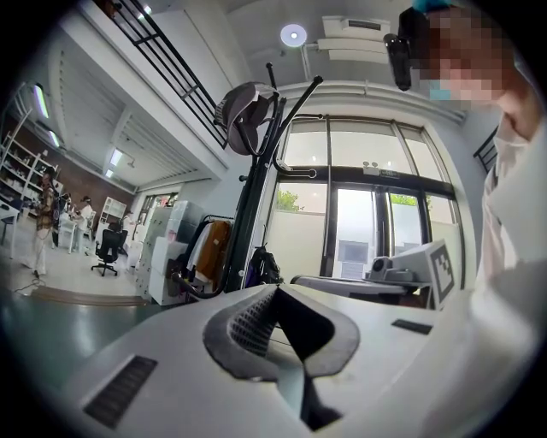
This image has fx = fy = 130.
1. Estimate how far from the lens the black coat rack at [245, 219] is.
0.9 ft
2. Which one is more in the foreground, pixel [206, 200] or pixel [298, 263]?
pixel [298, 263]
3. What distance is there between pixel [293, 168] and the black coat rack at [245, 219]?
7.3 ft
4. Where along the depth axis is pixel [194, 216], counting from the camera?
6.4 ft
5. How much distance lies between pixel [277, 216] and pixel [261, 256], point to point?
2.8 ft
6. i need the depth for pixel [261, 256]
4.8 ft
